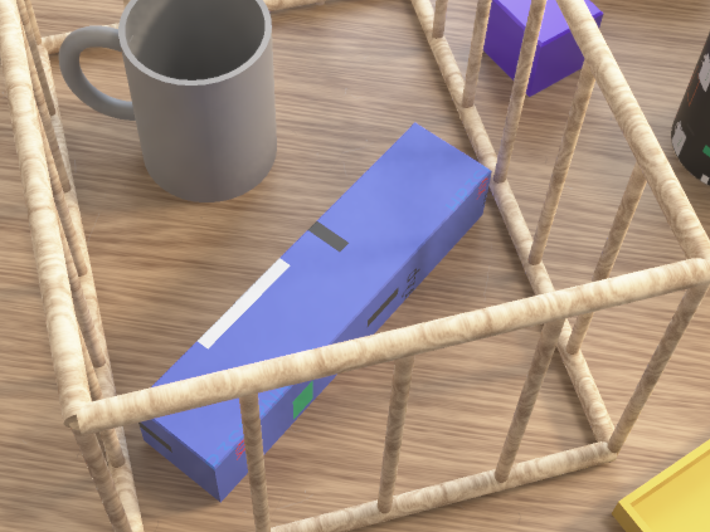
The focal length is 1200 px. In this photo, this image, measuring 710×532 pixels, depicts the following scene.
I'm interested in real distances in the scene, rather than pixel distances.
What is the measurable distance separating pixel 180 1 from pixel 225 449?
0.223 metres

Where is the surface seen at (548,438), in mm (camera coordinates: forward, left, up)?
(549, -88, -79)

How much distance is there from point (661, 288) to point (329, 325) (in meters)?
0.174

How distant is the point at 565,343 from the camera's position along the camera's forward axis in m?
0.563

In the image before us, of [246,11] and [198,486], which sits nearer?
[198,486]

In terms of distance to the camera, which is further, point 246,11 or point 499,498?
point 246,11

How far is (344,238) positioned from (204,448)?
0.120 metres

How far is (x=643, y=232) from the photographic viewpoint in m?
0.610

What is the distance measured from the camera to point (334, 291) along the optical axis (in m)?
0.541

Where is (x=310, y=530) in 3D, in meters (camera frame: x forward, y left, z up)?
(0.512, 0.019, -0.113)

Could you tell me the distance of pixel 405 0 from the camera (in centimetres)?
69.0

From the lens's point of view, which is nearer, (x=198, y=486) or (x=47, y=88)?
(x=198, y=486)

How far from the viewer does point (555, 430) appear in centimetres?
55.1

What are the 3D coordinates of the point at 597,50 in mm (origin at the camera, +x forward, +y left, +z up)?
(453, -91, 81)

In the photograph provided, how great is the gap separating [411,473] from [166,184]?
194 mm

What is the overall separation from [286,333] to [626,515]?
166 millimetres

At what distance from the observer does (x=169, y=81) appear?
536mm

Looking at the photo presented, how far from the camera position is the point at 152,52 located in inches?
23.47

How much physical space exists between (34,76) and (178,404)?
0.709 feet

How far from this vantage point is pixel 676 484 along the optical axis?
1.757 ft

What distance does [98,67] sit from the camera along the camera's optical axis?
0.658m
